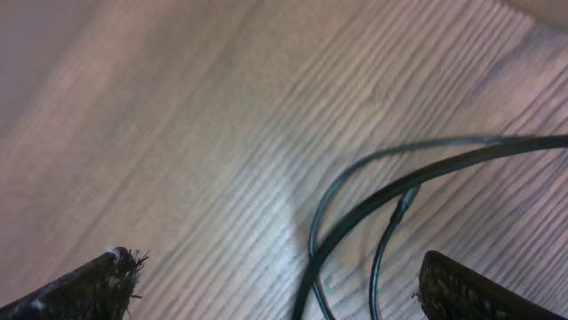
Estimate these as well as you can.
| Euclidean the point at (32,159)–the point at (45,125) (centimetres) | 4 |
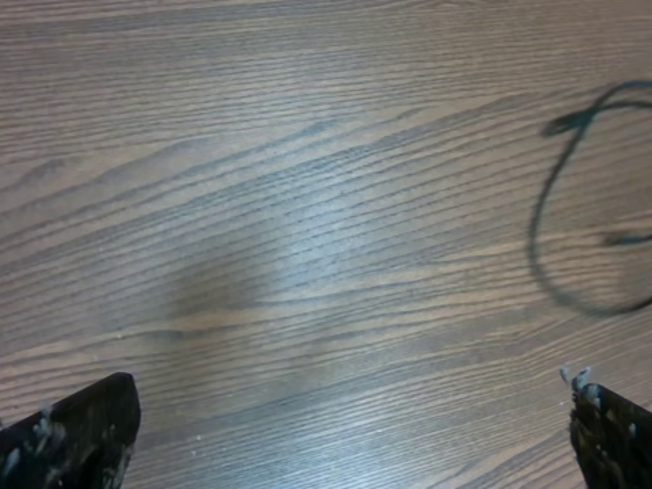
| Euclidean the point at (213,75)–the point at (519,453) (centimetres) | 38 |
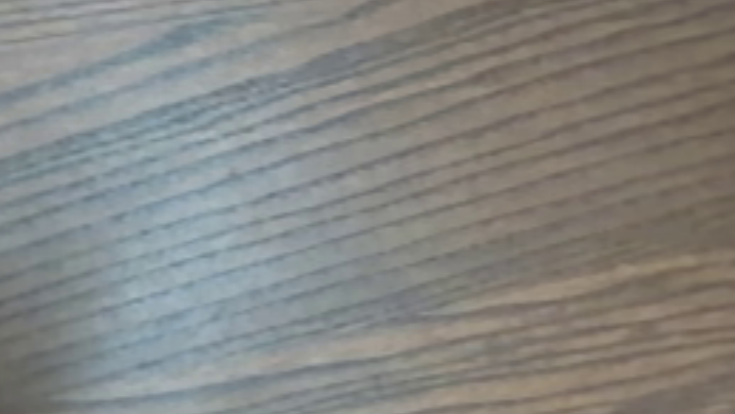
| Euclidean the point at (708,248)–the point at (97,301) (centimetres) | 24 |
